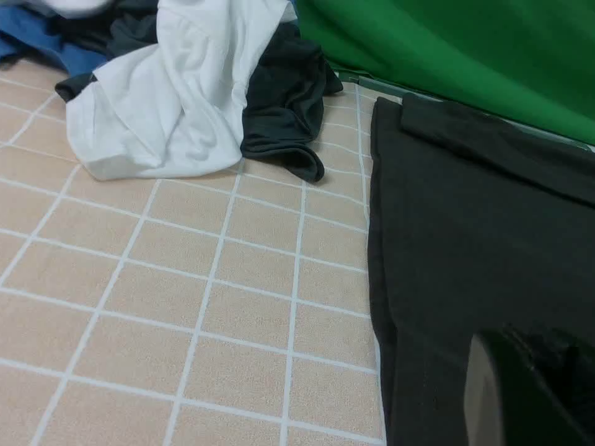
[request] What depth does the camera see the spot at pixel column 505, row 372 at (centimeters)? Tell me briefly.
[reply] Looks like 9.1 cm.
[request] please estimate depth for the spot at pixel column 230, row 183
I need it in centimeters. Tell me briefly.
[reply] 38.4 cm or so.
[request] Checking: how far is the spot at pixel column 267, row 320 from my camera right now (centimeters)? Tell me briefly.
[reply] It's about 29.2 cm away.
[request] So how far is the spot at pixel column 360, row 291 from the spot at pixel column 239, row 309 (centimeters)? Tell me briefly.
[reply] Approximately 7.7 cm.
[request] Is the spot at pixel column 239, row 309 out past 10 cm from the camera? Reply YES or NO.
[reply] YES
